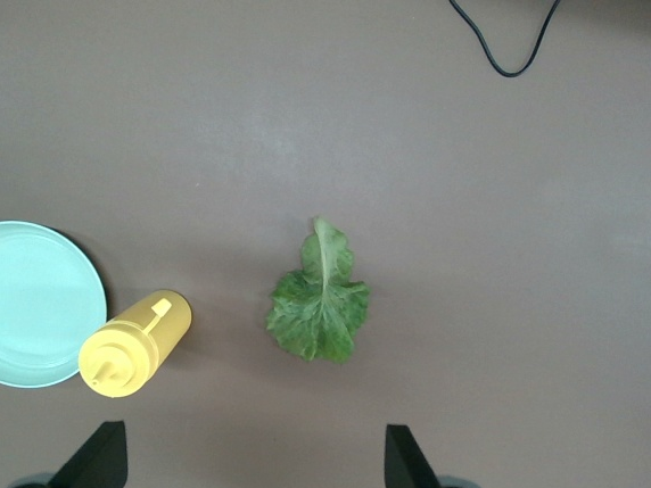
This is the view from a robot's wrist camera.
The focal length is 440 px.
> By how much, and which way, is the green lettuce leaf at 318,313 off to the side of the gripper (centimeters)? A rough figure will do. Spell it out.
Right by five centimetres.
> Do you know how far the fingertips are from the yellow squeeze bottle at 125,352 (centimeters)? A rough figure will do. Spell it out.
Twenty-four centimetres.
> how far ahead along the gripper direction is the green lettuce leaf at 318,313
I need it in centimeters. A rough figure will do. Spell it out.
Thirty-five centimetres.
